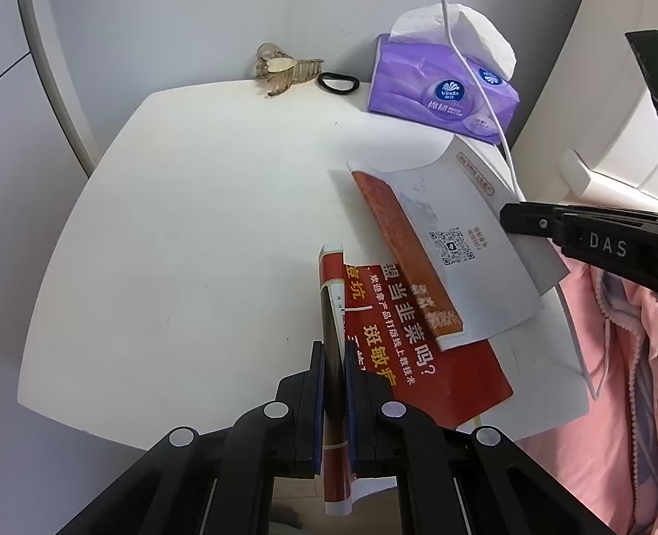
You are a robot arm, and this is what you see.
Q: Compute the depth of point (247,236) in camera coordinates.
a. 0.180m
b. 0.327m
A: a. 0.180m
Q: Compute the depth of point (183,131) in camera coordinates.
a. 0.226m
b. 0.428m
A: a. 0.226m
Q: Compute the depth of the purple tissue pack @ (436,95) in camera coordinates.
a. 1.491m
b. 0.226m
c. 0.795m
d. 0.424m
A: b. 0.226m
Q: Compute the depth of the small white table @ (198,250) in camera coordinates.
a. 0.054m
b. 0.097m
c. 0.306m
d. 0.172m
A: d. 0.172m
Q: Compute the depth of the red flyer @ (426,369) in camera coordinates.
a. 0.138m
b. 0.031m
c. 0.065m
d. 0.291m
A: a. 0.138m
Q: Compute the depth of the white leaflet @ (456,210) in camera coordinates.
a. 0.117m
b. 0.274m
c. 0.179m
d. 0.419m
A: c. 0.179m
